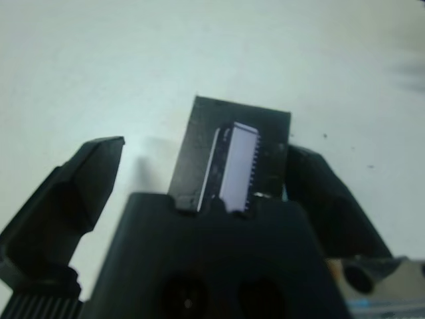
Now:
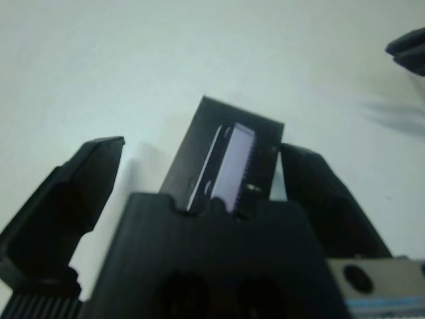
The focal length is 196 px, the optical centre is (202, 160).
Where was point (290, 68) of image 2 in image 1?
[288, 24]
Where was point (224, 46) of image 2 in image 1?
[202, 14]
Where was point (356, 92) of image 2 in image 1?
[375, 40]
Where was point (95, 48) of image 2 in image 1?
[56, 53]
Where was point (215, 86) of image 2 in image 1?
[198, 68]
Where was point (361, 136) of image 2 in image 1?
[388, 97]
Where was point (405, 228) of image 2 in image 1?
out of view
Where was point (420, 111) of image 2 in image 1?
out of view
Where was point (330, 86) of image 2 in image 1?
[341, 37]
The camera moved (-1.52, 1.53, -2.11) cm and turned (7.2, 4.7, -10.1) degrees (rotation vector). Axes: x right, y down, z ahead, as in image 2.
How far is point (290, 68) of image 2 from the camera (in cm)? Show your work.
In image 1: (288, 24)
Lens distortion: small
Without the rotation = (288, 24) rotated by (-7.2, -4.7, 10.1) degrees = (282, 75)
Parallax in x = 282 - 290 = -8 px, too small to triangulate
Depth ≈ 18.3 cm
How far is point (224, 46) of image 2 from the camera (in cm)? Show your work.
In image 1: (202, 14)
Lens distortion: small
Without the rotation = (202, 14) rotated by (-7.2, -4.7, 10.1) degrees = (208, 50)
Parallax in x = 208 - 224 = -16 px
Pixels from centre = 208 - 202 = 6 px
Depth = (focal length × move right - pixels from centre × move ahead) / parallax = (196 × (-1.52) - 6 × (-2.11)) / (-16) = (-297.92 - (-12.66)) / (-16) = -285.26 / (-16) = 17.8 cm
